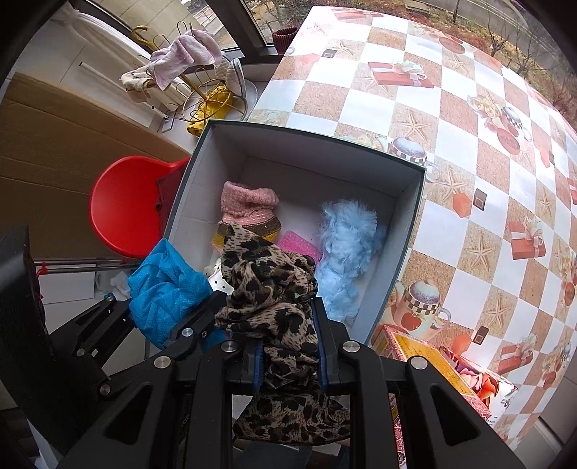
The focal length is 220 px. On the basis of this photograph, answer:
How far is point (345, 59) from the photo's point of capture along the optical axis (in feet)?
0.809

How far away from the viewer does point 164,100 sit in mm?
905

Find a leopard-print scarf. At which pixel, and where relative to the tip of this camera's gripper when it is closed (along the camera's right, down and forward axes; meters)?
(274,281), offset (-0.008, -0.022, -0.042)

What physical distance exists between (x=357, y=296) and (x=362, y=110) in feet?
0.774

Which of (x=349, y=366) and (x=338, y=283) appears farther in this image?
(x=338, y=283)

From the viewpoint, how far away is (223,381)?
6.1cm

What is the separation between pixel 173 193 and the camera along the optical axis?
60.2 centimetres

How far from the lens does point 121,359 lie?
733 millimetres

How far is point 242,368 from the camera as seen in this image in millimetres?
71

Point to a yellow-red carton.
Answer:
[435, 361]

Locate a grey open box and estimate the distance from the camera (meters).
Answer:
(314,141), 0.171 meters

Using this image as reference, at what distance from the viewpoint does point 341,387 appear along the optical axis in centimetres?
6.4

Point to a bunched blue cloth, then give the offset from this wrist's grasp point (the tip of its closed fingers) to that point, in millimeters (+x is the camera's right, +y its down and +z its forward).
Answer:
[162,289], offset (-82, -10, -7)

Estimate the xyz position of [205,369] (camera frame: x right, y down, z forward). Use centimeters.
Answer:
(-3.0, 4.2, 6.5)

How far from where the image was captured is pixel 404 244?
0.146 meters

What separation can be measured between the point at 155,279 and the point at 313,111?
0.272 meters

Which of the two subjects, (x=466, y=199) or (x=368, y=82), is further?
(x=368, y=82)

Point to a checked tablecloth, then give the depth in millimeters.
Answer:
(469, 144), 205 millimeters

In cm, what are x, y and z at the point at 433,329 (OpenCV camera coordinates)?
(17.4, 10.1, 21.6)

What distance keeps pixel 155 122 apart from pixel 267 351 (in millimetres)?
1456

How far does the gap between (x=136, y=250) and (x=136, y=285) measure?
1.709ft

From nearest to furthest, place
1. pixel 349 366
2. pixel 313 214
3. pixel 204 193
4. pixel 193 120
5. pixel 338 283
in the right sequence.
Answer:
1. pixel 349 366
2. pixel 338 283
3. pixel 204 193
4. pixel 313 214
5. pixel 193 120
